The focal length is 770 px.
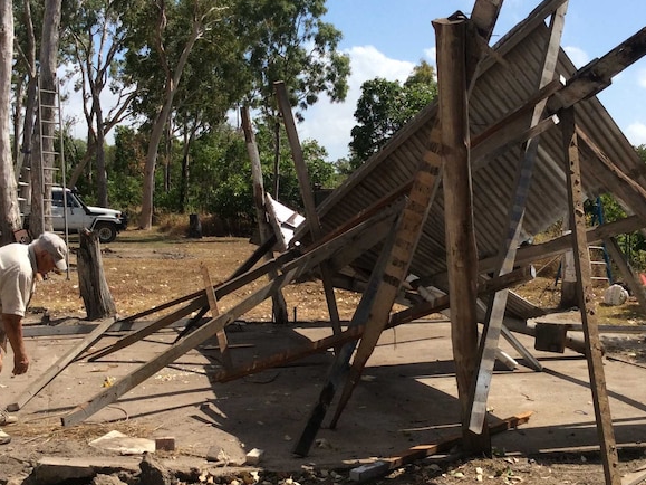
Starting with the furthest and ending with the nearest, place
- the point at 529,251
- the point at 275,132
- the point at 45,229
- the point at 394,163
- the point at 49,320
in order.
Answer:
the point at 275,132
the point at 45,229
the point at 49,320
the point at 394,163
the point at 529,251

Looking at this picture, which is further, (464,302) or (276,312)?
(276,312)

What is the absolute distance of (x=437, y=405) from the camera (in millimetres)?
6921

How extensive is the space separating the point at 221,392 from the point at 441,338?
397 centimetres

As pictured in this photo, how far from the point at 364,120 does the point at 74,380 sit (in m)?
29.6

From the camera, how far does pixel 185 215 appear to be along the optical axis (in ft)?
116

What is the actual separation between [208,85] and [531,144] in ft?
107

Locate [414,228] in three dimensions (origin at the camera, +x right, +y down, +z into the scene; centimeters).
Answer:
(65, -10, 543)

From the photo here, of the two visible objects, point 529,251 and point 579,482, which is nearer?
point 579,482

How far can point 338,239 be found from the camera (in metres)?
6.67

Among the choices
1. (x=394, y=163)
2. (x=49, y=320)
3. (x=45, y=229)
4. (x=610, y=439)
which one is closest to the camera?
(x=610, y=439)

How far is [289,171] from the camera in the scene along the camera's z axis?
38615mm

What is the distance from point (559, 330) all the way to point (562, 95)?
1885 mm

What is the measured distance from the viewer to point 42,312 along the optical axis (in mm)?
11628

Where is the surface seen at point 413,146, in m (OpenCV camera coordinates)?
(0.87, -0.92, 7.38)

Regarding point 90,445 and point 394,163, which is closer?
point 90,445

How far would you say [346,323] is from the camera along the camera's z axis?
1066cm

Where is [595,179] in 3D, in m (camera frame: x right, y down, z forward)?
(2.22, -0.51, 6.21)

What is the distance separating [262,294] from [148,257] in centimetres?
1659

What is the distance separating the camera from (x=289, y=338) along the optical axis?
32.7 feet

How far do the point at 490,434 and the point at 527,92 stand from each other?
2.85m

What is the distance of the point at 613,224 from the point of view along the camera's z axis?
237 inches

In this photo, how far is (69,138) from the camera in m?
48.8
